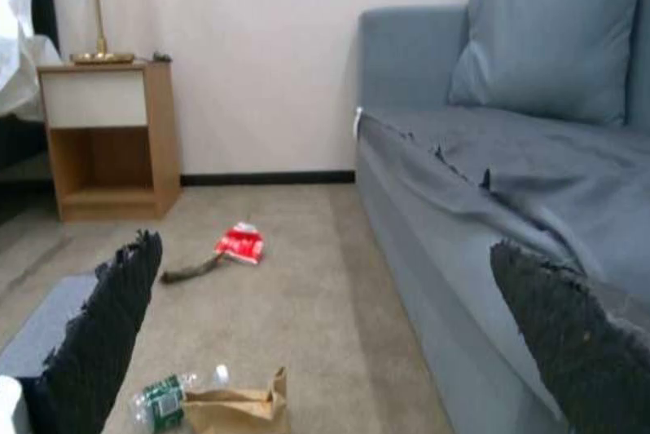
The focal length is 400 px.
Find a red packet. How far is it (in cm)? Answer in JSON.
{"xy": [240, 242], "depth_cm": 125.2}
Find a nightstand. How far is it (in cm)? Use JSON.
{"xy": [110, 114], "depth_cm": 142.9}
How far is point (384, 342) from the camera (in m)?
0.888
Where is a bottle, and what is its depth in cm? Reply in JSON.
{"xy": [156, 408], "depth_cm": 66.5}
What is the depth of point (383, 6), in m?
1.687
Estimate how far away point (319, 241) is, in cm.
135.5
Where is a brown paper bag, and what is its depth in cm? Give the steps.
Pixel: (224, 418)
Opposite edges: (192, 427), (286, 401)
Apparent span = sqrt((286 - 192)^2 + (427 - 401)^2) = 98 px
True span: about 16.0 cm
Depth = focal length * true span / apparent span = 400 * 16.0 / 98 = 65.3 cm
